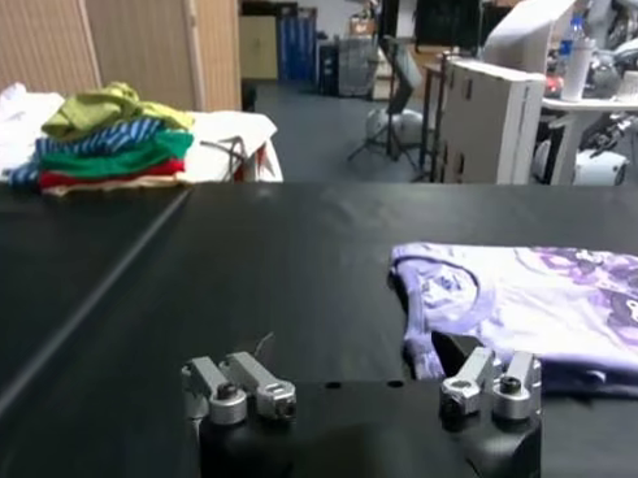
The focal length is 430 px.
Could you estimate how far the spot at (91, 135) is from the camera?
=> Around 28.8 in.
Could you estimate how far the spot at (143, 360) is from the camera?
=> Around 14.0 in.
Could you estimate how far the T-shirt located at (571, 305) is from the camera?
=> Around 14.0 in.
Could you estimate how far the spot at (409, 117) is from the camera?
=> Around 143.4 in.
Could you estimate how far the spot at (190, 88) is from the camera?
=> Around 81.3 in.
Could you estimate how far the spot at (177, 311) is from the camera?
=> Around 16.3 in.
